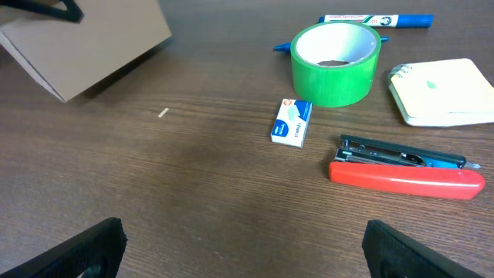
1. Is the strip of image to the left of the green tape roll wider than the strip to its right?
Yes
2. Scanning the gripper left-to-right across the camera view, does it line up with the green tape roll after or before crossing where it is now?
After
